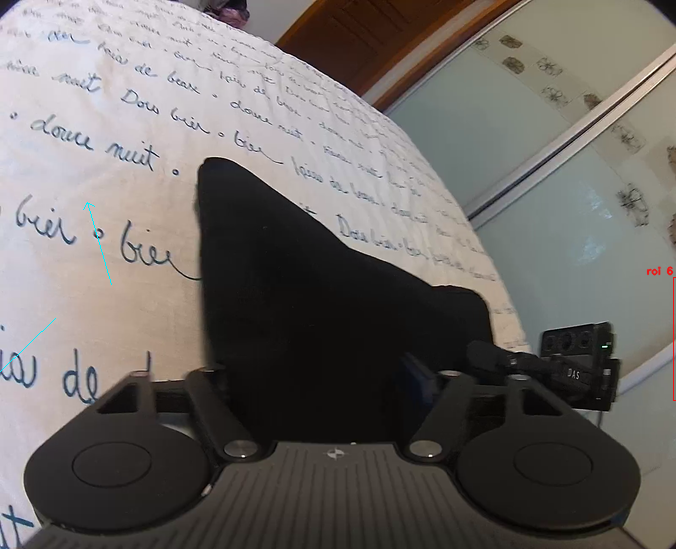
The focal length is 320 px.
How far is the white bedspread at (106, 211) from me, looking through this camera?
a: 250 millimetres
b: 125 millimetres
b
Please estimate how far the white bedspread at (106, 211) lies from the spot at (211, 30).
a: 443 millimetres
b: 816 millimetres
a
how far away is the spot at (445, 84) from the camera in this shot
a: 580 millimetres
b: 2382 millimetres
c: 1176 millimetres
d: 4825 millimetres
c
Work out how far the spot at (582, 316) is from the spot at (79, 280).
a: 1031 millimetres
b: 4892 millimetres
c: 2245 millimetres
a
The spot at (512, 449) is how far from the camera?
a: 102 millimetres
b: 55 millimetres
b
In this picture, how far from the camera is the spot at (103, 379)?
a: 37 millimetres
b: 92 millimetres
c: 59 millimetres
b
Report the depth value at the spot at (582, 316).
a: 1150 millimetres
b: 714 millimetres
b
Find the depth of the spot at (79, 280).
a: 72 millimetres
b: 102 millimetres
b
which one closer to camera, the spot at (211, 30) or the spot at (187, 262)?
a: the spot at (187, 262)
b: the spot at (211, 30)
a
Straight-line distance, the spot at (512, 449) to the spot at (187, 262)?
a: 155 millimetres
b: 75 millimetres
a
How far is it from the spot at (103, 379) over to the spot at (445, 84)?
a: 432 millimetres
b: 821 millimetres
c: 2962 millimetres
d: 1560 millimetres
d
